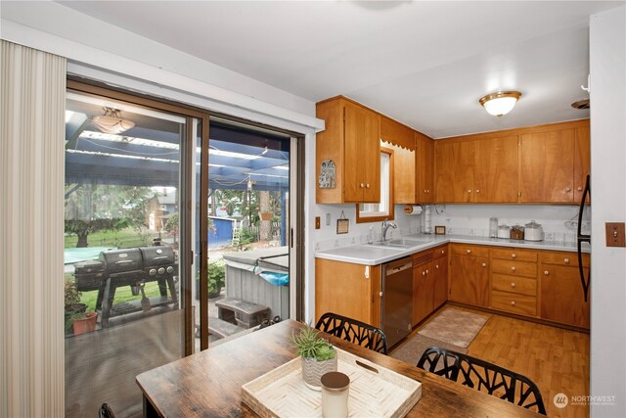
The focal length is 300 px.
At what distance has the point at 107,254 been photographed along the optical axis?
178 cm

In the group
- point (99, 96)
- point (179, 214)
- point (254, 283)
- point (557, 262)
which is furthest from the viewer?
point (557, 262)

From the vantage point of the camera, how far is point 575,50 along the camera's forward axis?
189cm

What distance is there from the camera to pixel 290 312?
2873 millimetres

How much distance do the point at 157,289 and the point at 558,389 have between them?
119 inches

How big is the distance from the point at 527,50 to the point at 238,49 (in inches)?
73.2

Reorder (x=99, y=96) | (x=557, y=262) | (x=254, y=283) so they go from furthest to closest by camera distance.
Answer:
(x=557, y=262)
(x=254, y=283)
(x=99, y=96)

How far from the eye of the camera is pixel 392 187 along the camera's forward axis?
161 inches

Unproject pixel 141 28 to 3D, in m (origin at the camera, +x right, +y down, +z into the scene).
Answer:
(-0.98, -1.02, 1.70)

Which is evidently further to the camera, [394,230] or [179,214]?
[394,230]

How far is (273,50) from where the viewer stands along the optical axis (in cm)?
192

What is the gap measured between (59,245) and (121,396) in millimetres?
1043

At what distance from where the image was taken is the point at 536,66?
2125 mm

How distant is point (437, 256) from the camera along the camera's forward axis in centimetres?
380

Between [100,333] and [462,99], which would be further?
[462,99]

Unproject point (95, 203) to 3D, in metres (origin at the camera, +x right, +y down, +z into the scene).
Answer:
(-1.25, -0.03, 1.72)

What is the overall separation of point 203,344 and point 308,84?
85.1 inches

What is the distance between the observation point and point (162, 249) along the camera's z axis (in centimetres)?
200

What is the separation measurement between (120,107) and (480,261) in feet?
13.6

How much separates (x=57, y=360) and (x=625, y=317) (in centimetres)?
274

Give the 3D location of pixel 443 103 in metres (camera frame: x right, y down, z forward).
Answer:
(1.28, -1.04, 2.93)

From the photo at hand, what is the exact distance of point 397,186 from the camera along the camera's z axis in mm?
4160
